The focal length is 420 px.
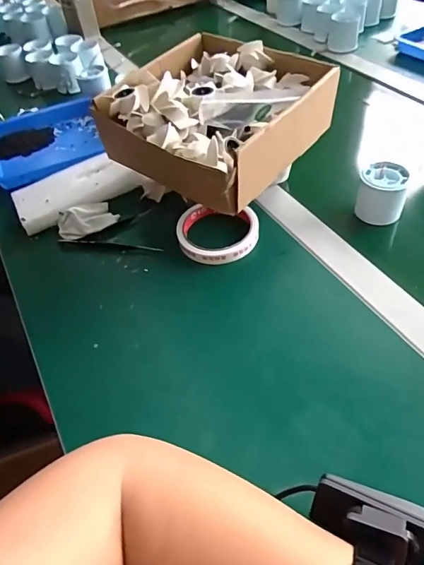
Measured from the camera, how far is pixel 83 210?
0.514 meters

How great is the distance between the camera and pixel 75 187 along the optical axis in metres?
0.522

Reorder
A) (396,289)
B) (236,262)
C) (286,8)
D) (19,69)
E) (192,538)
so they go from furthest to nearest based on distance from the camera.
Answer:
(286,8)
(19,69)
(236,262)
(396,289)
(192,538)

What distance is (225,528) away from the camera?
235mm

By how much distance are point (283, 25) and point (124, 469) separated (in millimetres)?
945

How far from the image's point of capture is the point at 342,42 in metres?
0.783

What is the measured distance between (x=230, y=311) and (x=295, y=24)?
2.456 ft

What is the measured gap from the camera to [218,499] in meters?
0.247

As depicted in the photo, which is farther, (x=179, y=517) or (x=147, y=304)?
(x=147, y=304)

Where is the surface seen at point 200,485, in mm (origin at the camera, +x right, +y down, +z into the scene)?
(-7, 122, 253)

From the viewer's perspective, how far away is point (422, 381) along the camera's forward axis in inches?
13.63

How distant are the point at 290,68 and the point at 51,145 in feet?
1.234

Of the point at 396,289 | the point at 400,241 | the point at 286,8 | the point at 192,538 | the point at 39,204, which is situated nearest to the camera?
the point at 192,538

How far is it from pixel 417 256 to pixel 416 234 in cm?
7.1

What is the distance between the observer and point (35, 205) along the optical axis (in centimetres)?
52.6

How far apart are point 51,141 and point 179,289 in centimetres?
37.3

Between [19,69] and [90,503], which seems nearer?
[90,503]

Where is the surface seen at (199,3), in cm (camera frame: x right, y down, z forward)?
(-3.0, -67.9, 102.8)

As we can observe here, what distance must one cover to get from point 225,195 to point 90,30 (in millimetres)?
752

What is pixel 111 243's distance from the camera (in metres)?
0.495

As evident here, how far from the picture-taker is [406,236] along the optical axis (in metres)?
0.984

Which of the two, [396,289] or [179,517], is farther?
[396,289]

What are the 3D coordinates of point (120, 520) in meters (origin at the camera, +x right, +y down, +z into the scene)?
(-0.052, 0.135, 0.240)
